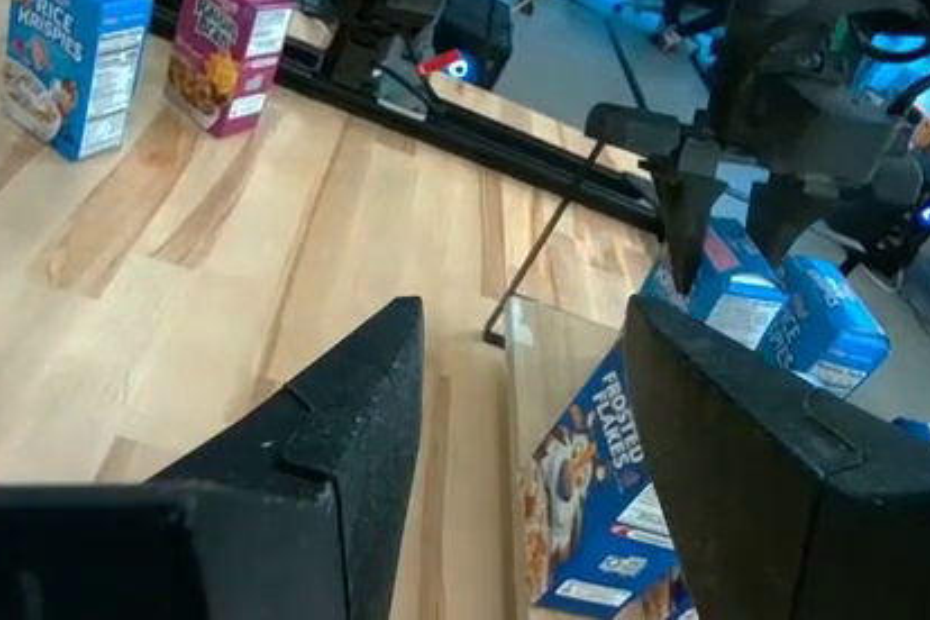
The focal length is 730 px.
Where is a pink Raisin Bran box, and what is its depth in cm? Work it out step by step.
Pixel: (234, 21)
Endpoints: (175, 33), (277, 62)
Span in pixels = √((277 − 175)² + (62 − 33)²) = 106 px
Real span ≈ 8.2 cm
Depth = focal length × real span / span in pixels = 730 × 8.2 / 106 = 56.5 cm
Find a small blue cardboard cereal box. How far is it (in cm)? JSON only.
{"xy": [827, 342], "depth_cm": 40.9}
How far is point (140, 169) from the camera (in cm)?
51.9
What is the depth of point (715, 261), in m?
0.396
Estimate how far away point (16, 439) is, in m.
0.336
